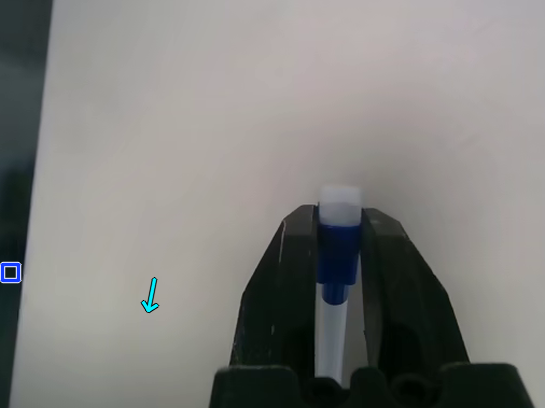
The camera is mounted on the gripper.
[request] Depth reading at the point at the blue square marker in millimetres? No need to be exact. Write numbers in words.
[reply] one hundred eighty-one millimetres
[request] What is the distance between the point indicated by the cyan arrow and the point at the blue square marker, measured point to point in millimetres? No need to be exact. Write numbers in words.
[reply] fifty-eight millimetres
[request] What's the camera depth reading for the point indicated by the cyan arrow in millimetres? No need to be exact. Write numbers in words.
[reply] one hundred ninety-one millimetres
